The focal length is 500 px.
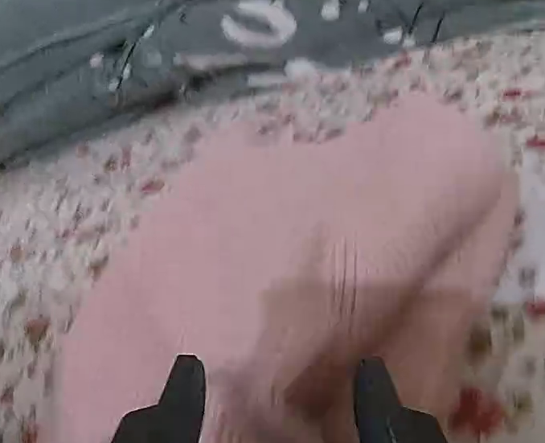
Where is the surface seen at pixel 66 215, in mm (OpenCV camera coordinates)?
(-230, -8, 520)

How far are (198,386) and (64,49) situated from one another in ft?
2.315

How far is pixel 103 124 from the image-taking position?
75.0 centimetres

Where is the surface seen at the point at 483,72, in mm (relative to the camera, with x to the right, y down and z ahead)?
(194, -139, 415)

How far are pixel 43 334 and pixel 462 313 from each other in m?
0.273

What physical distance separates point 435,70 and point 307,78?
0.169m

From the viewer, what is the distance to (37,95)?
2.324 ft

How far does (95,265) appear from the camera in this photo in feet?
1.213

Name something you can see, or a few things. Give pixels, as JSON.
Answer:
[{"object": "pink garment", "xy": [293, 252]}]

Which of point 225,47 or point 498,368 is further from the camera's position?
point 225,47

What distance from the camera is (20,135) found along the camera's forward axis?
75.9 cm

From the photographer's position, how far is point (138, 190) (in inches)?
19.33

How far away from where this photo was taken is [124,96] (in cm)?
69.4

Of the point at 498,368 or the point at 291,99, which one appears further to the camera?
the point at 291,99

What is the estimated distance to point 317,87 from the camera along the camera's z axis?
55.0cm

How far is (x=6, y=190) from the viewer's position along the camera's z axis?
29.89 inches

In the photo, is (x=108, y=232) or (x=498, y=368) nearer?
(x=498, y=368)

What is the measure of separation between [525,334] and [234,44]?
1.701ft
